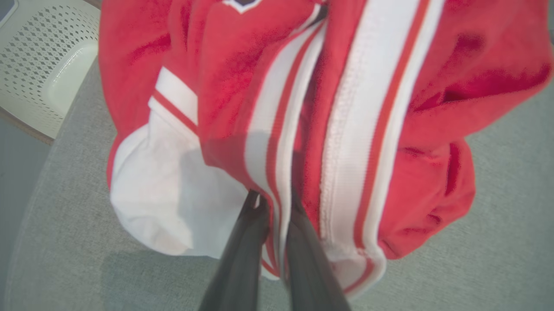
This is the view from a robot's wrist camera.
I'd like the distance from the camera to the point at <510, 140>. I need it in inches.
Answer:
7.6 in
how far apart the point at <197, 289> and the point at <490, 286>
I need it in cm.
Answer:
24.1 cm
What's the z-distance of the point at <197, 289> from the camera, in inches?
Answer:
5.3 in
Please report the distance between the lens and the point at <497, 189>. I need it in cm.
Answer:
18.2 cm
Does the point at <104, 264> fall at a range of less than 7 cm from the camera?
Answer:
no
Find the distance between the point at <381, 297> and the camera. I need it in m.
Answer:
0.154 m
